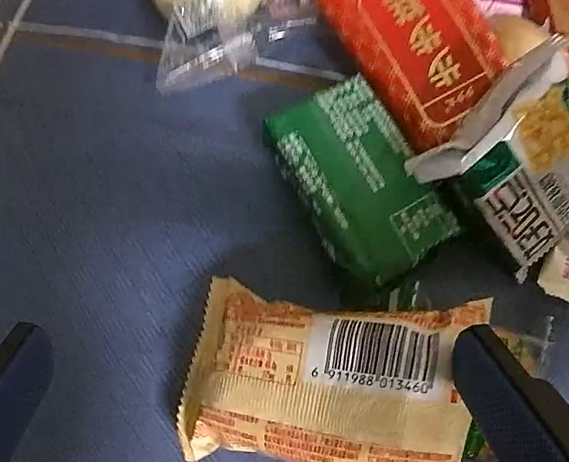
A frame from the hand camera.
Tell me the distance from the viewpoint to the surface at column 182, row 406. ~15.0cm.
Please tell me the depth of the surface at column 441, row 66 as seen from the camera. ~16.6cm.
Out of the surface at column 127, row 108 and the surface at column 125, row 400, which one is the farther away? The surface at column 127, row 108.
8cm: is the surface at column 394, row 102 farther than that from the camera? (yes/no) Yes.
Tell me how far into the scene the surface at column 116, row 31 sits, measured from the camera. ~19.6cm.
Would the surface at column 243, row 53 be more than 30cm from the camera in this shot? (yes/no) No.
